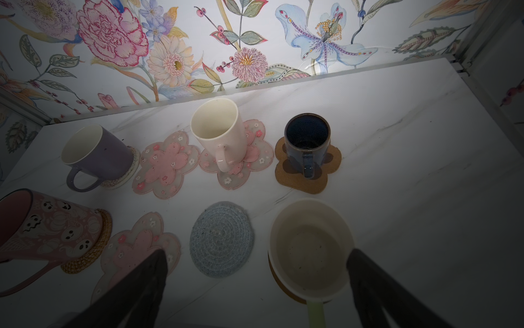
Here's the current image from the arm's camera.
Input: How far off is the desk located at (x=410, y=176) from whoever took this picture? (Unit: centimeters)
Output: around 28.5 cm
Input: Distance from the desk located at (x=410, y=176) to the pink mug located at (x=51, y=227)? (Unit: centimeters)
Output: around 55.5 cm
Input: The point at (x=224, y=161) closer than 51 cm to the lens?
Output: yes
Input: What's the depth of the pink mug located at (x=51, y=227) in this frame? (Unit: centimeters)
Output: around 27.6 cm
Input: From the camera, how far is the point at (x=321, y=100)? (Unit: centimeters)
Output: around 39.4 cm
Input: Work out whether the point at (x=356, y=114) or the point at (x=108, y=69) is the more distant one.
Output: the point at (x=108, y=69)
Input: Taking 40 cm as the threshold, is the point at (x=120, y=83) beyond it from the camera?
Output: yes
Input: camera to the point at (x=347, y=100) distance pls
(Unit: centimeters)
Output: around 37.9 cm
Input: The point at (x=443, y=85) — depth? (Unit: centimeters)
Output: around 34.7 cm
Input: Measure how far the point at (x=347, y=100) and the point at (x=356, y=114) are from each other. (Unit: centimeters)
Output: around 3.9 cm
